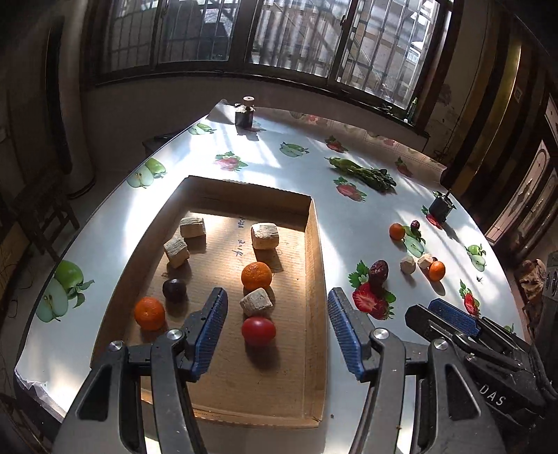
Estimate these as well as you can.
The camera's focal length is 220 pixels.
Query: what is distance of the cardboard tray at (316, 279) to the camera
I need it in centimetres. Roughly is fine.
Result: 24 cm
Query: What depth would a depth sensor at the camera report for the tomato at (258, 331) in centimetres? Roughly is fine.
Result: 18 cm
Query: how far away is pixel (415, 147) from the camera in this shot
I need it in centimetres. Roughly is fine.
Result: 120 cm
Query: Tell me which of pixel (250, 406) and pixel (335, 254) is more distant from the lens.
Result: pixel (335, 254)
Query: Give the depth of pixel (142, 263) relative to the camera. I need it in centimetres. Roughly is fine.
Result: 21 cm
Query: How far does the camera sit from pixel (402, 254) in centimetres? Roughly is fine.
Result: 34 cm
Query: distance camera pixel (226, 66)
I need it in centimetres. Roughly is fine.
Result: 105 cm
